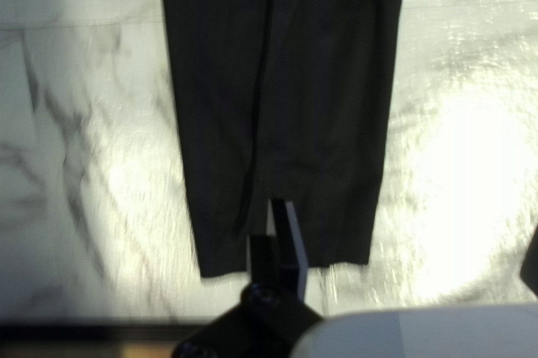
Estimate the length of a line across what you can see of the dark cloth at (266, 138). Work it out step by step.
True span: about 19.9 cm
Endpoints: (179, 138), (385, 138)
Span in pixels = 385 - 179 = 206 px
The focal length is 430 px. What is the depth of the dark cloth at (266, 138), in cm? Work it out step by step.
Distance from the camera = focal length * true span / span in pixels = 430 * 19.9 / 206 = 41.5 cm
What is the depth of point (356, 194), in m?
0.426
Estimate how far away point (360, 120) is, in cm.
40.8
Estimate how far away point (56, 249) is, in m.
0.471
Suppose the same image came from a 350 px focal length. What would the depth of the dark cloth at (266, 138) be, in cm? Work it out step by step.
Distance from the camera = focal length * true span / span in pixels = 350 * 19.9 / 206 = 33.8 cm
